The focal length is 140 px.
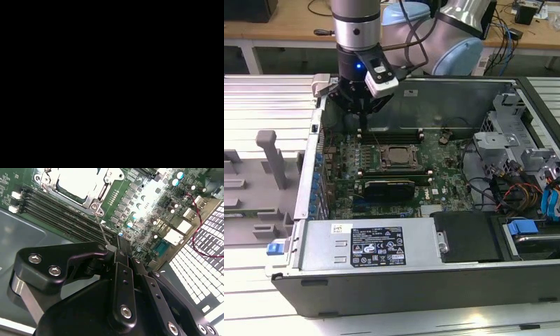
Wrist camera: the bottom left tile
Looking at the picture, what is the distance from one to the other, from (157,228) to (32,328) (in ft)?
0.65

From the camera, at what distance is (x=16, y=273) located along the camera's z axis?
2.71 inches

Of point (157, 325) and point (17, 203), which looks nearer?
point (157, 325)

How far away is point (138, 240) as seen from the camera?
226 millimetres

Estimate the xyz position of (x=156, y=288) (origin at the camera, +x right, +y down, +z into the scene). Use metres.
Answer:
(0.030, 0.024, 0.091)

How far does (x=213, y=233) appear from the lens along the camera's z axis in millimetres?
155

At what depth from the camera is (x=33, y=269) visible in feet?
0.21

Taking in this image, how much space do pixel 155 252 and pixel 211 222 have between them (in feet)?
0.29

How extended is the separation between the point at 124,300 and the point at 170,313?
0.03 meters

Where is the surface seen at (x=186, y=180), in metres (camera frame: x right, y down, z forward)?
(0.102, -0.097, 0.186)

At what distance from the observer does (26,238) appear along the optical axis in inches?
7.02

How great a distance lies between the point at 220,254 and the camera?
135mm

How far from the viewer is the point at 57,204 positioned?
0.653ft

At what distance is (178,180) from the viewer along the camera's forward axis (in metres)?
0.18

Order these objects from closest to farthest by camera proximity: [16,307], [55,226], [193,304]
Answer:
[16,307] < [193,304] < [55,226]

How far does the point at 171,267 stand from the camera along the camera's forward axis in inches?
7.59

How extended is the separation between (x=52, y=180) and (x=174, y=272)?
0.664 feet

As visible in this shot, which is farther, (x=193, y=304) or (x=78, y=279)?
(x=193, y=304)

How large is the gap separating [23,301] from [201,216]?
21.0 centimetres

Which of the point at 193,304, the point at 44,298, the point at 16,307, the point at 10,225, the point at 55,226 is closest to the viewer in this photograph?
the point at 44,298

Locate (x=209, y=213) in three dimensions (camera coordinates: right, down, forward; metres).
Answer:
(0.122, -0.047, 0.170)

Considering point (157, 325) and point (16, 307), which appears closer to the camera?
point (157, 325)

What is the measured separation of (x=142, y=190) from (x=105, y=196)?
52 millimetres
